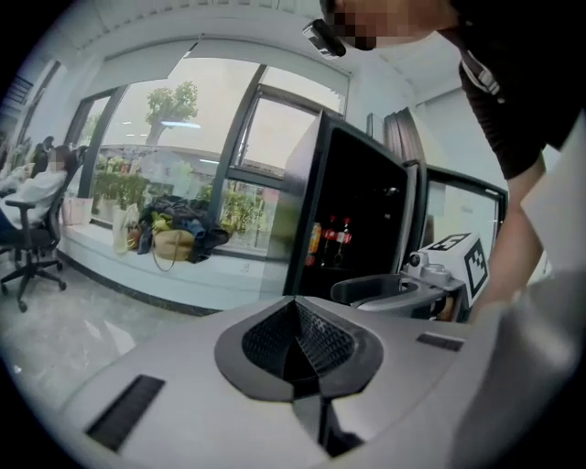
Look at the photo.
(1) Measure the black fridge located at (358,201) to the spot at (408,238), straight line.
a. 37.3 centimeters
b. 14.3 centimeters
c. 23.1 centimeters
Solution: c
(2) ok so the spot at (245,127) and the black fridge located at (358,201), which one is further away from the camera in this shot
a. the spot at (245,127)
b. the black fridge located at (358,201)
Solution: a
(3) Any idea how far the spot at (327,154) is from the spot at (331,232)?
a. 45.5 centimeters
b. 66.1 centimeters
c. 31.4 centimeters
d. 96.0 centimeters
Solution: c
(4) closer to camera: the spot at (408,238) or the spot at (309,234)?
a. the spot at (309,234)
b. the spot at (408,238)
Solution: a
(5) At what distance from the camera does the spot at (244,165) appear?
a. 100.3 centimeters
b. 65.3 centimeters
Solution: a
(6) whether the spot at (331,232) is farther from the viewer than the spot at (200,315)
a. No
b. Yes
Solution: a
